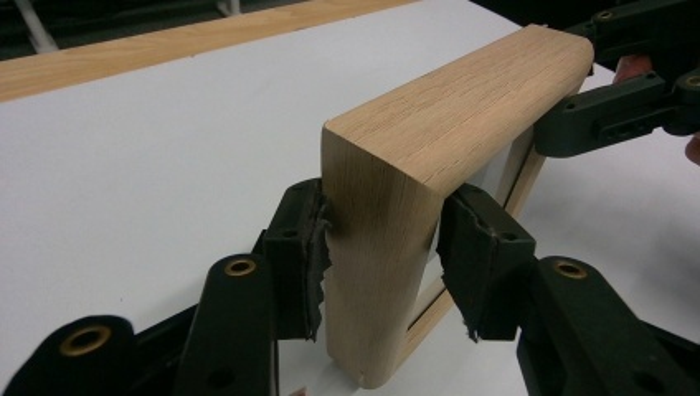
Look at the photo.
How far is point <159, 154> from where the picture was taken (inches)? 9.6 inches.
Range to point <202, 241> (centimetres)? 20.5 centimetres.
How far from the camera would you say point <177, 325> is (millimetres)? 67 millimetres.
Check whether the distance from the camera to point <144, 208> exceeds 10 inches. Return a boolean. False
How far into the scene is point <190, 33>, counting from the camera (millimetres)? 392 millimetres.
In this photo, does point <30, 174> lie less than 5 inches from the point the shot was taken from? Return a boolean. False
